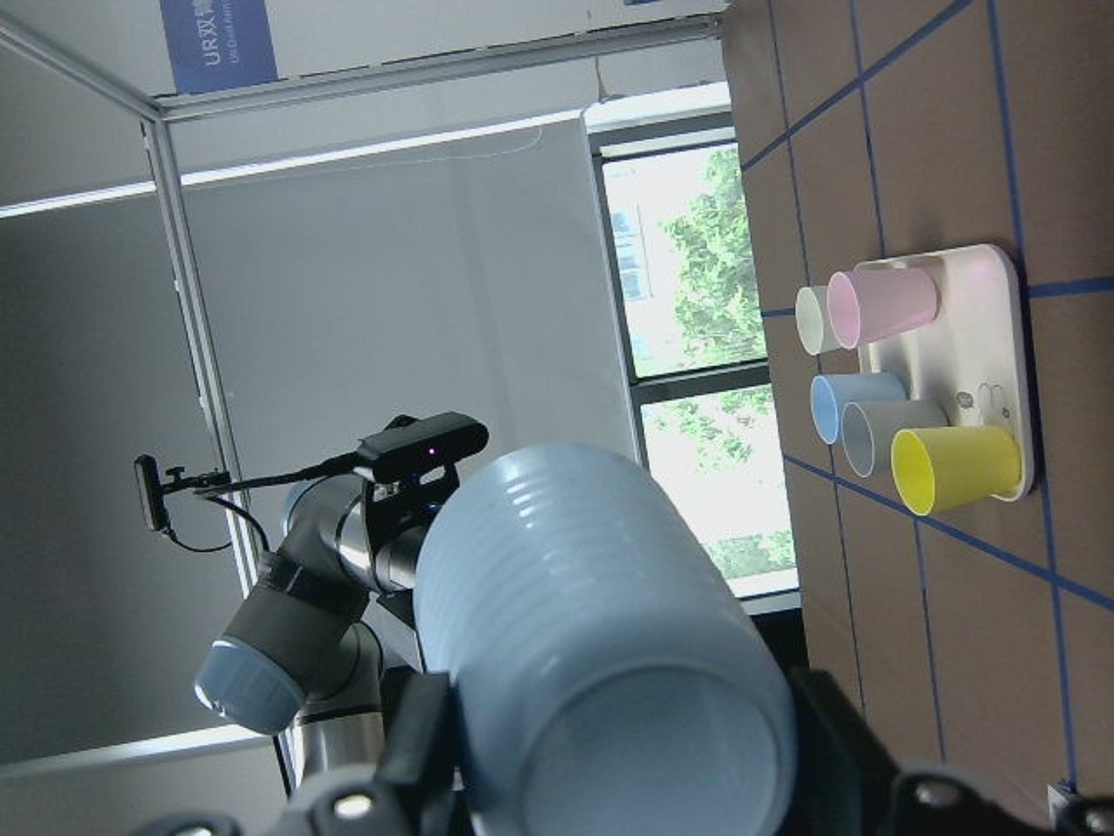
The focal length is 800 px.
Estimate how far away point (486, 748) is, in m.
0.126
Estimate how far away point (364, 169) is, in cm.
225.1
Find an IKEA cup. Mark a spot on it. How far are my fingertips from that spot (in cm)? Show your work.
Where the fingertips would meet: at (621, 715), depth ≈ 16.0 cm
IKEA cup: at (832, 391), depth ≈ 88.9 cm
Forward = object depth - fingertip depth = 88.9 - 16.0 = 72.9 cm
Right of the fingertips ≈ 28.2 cm
Down from the fingertips ≈ -8.4 cm
Distance = √(forward² + right² + down²) = √(72.9² + 28.2² + (-8.4)²) = 78.6 cm
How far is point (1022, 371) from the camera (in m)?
0.655
